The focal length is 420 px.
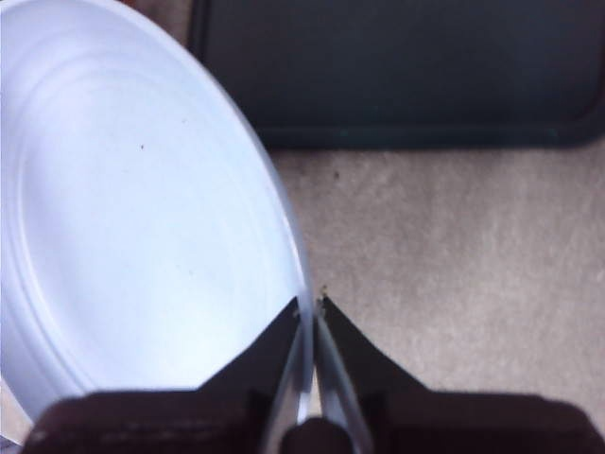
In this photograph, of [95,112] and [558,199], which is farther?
[558,199]

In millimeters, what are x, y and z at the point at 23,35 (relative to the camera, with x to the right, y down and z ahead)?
(-106, -71, 157)

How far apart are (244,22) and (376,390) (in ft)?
0.916

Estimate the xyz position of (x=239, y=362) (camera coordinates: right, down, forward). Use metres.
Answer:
(-0.015, 0.029, 0.089)

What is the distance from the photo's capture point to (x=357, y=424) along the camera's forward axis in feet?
0.248

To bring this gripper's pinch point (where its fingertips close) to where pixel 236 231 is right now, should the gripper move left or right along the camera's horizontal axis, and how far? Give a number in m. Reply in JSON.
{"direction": "left", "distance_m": 0.027}

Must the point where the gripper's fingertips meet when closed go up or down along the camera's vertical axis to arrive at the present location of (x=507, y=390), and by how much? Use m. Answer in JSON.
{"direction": "down", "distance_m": 0.053}

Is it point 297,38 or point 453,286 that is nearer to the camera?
point 453,286

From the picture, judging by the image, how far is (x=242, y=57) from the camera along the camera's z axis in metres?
0.293

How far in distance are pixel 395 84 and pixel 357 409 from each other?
8.18 inches

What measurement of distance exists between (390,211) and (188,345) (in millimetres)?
133

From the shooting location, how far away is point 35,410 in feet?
0.637

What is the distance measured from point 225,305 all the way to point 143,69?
0.088 metres

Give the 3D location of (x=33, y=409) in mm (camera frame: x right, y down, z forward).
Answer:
(-126, 84, 194)

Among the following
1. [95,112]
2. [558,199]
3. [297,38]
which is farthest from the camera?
[297,38]

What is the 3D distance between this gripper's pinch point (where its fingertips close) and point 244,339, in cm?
4.5

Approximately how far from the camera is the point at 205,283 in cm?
16.5

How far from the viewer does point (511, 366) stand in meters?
0.215

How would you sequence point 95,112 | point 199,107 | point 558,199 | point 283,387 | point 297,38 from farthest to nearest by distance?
point 297,38 → point 558,199 → point 95,112 → point 199,107 → point 283,387

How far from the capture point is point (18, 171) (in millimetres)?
193

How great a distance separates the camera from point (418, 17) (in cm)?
24.1

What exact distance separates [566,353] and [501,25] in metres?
0.168

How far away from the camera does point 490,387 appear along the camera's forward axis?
0.219 m

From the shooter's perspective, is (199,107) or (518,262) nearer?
(199,107)

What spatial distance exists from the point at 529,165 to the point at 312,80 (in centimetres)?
13.6

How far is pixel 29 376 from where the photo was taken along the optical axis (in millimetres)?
199

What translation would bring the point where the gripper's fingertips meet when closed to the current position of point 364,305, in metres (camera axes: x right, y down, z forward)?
(0.031, 0.017, 0.126)
